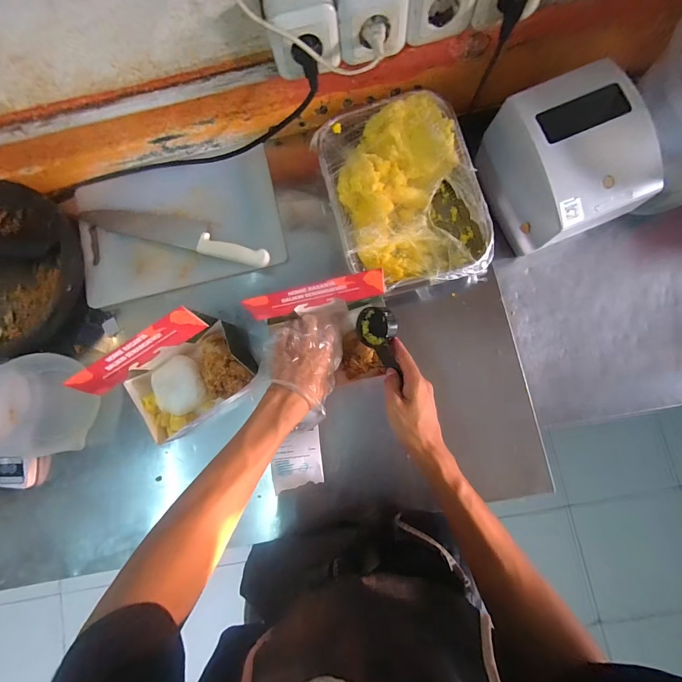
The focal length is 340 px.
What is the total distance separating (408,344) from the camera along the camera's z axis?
0.568m

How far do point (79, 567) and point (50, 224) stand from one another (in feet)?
1.819

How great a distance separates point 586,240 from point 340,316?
475 millimetres

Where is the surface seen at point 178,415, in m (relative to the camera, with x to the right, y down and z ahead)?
(-0.255, 0.117, 0.539)

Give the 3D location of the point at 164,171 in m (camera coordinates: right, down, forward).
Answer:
(-0.315, -0.302, 0.613)

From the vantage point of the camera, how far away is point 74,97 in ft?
1.552

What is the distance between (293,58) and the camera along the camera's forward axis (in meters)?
0.420

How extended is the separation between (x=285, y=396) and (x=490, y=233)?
0.369 m

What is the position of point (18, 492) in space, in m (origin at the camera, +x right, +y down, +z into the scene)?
(-0.532, 0.250, 0.565)

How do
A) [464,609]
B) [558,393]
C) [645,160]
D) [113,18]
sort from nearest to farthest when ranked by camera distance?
1. [464,609]
2. [113,18]
3. [645,160]
4. [558,393]

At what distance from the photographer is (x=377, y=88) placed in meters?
0.548

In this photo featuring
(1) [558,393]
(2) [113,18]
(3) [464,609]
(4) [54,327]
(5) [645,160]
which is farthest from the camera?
(1) [558,393]

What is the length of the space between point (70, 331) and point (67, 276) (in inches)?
3.61

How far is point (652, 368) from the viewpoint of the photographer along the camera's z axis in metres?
0.599

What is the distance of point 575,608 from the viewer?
118.0cm

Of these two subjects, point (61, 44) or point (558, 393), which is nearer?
point (61, 44)

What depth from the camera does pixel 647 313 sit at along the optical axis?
2.003 ft

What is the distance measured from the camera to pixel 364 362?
514mm

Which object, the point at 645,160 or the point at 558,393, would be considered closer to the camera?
the point at 645,160

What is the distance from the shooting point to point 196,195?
59.2cm

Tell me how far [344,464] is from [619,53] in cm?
78.8

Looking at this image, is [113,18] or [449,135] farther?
[449,135]

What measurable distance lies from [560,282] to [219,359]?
2.010 feet
